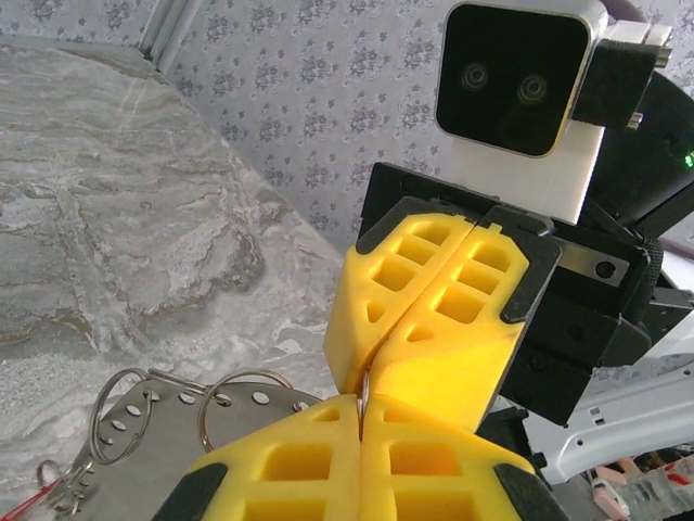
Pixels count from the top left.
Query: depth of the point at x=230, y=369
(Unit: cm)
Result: approximately 42.9 cm
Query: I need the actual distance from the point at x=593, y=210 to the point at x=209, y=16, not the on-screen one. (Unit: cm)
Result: approximately 74.4 cm
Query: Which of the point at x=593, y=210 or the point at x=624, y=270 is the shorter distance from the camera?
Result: the point at x=624, y=270
